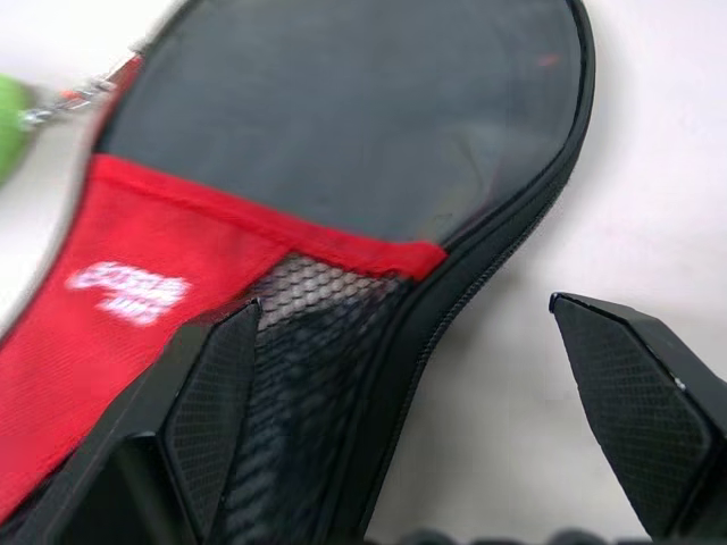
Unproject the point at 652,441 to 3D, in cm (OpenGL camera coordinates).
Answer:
(4.6, -2.6, -6.9)

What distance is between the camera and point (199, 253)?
139mm

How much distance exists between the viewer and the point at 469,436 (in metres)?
0.109

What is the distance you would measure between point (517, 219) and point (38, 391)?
0.137 m

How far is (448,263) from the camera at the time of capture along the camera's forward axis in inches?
4.39

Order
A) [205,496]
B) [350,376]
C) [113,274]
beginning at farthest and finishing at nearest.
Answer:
[113,274] > [350,376] > [205,496]

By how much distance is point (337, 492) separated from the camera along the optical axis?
0.308 ft

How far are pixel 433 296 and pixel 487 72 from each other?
0.082 metres

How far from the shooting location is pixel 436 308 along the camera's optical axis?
0.110m

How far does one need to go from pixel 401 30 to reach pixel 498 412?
133mm

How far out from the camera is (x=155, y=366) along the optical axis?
68mm

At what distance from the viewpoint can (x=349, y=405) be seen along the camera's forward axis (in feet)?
0.322

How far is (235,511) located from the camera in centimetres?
8.6

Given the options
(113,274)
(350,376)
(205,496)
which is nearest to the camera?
(205,496)

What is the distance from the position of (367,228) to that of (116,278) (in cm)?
8.1

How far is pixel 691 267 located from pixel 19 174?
0.845 feet

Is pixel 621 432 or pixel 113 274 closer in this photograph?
pixel 621 432

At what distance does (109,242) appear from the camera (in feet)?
0.494

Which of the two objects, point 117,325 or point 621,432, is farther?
point 117,325

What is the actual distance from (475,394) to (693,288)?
66mm

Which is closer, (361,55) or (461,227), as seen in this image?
(461,227)

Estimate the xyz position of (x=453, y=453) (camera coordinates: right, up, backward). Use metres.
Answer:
(0.023, -0.044, -0.109)

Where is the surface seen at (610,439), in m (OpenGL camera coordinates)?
(0.045, -0.030, -0.079)
